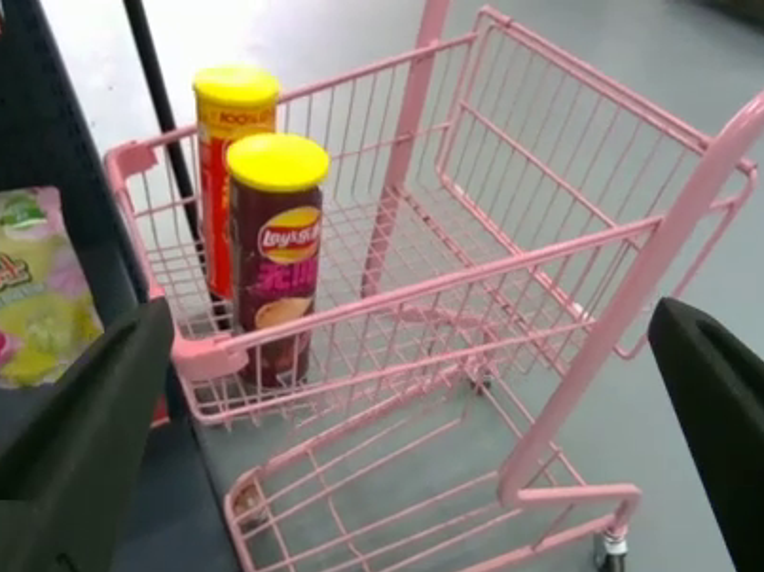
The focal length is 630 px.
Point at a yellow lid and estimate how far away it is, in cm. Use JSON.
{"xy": [279, 161], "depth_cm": 42.7}
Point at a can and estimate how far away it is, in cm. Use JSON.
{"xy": [234, 88], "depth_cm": 50.7}
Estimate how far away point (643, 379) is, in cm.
131.1
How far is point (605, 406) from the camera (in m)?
1.275
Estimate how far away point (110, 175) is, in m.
0.581
